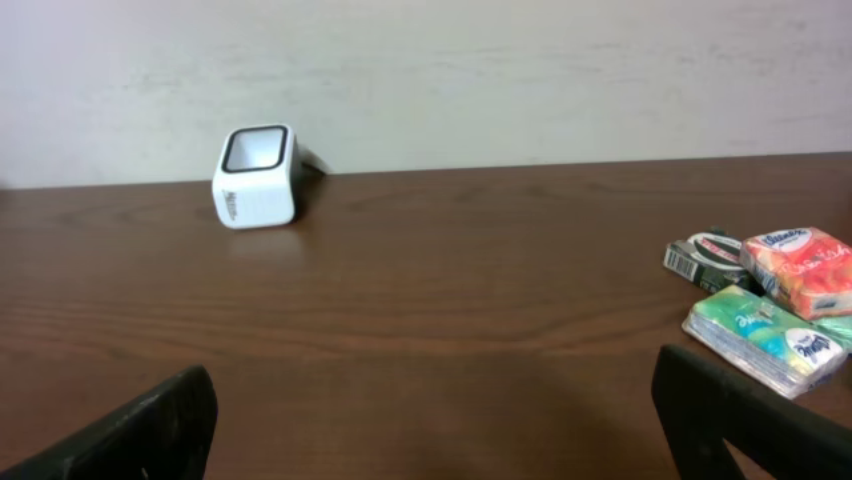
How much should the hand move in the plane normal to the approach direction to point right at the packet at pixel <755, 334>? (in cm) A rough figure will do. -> right: 21 cm, then down: 10 cm
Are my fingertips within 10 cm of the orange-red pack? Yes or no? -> no
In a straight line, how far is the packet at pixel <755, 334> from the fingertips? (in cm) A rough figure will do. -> about 28 cm
